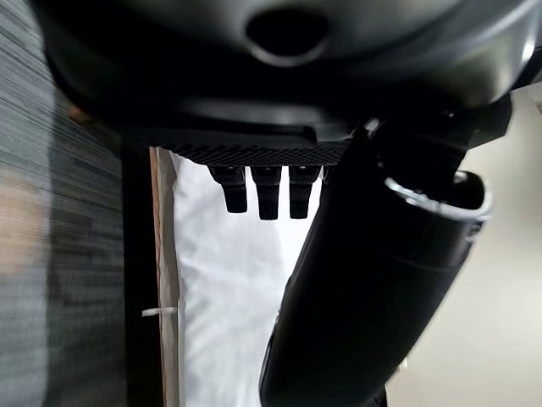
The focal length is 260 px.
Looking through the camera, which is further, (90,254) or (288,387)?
(90,254)

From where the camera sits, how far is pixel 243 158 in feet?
0.293

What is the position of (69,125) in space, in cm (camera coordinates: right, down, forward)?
(-64.5, -26.4, 77.3)

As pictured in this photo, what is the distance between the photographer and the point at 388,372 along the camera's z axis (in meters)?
0.063

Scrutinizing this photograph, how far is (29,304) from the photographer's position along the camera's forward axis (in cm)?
57.0

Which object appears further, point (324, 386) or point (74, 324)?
point (74, 324)

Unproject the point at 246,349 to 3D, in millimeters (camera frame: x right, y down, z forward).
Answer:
(-68, 255, 482)

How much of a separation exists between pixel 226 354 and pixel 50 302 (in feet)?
1.557

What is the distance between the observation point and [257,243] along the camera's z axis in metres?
0.533

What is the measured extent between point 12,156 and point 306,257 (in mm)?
866

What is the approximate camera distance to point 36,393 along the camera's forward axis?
1.775ft

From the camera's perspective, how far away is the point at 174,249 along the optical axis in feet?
1.936

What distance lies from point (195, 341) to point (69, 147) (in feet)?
2.249

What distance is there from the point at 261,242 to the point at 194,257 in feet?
0.474

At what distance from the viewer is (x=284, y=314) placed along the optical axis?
67 mm

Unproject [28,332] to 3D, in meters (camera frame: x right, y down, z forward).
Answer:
(-0.559, 0.261, 0.556)

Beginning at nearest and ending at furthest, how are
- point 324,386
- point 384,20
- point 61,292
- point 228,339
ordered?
1. point 384,20
2. point 324,386
3. point 228,339
4. point 61,292

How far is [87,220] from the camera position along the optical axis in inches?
30.00

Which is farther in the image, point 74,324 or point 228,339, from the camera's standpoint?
point 74,324

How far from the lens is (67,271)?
0.673m

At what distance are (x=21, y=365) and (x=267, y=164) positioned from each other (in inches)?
30.47

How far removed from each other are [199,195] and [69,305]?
1.519ft

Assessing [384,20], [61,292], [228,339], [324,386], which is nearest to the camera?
[384,20]
